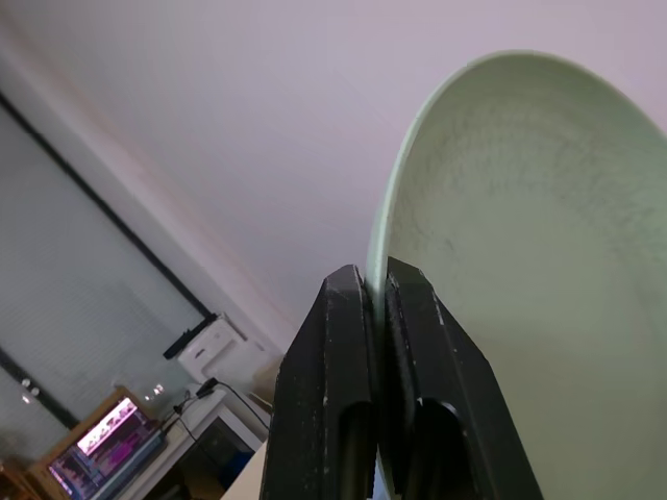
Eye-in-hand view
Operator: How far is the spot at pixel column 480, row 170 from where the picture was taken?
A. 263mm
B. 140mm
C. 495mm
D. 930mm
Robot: B. 140mm
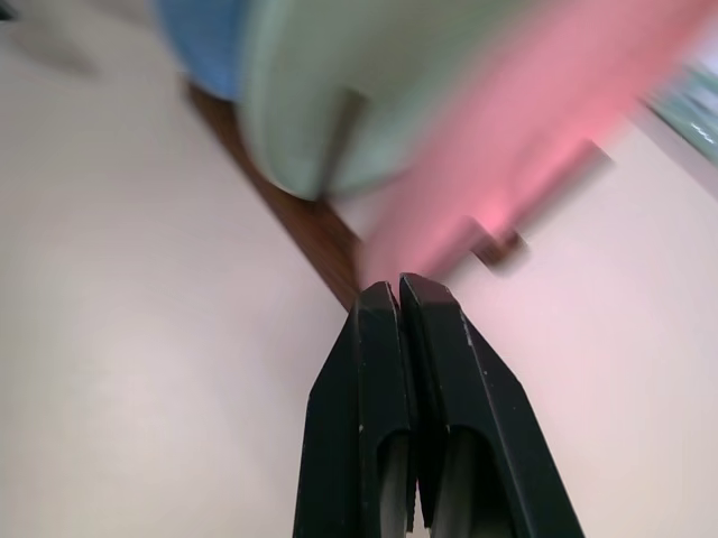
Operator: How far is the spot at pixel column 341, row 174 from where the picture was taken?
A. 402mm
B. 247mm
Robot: B. 247mm
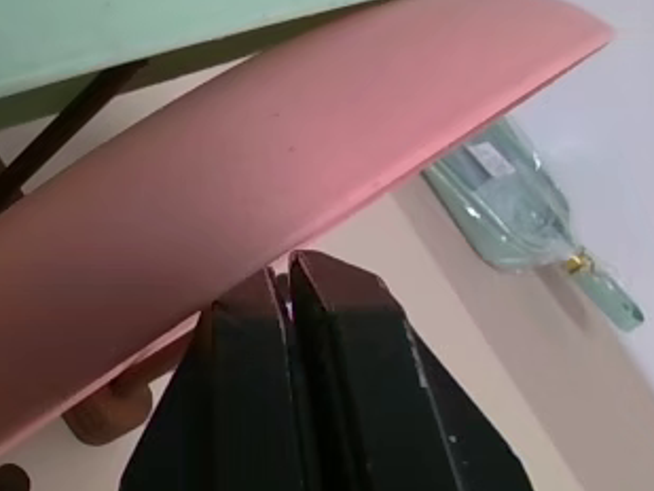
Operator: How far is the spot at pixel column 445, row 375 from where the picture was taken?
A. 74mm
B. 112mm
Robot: A. 74mm
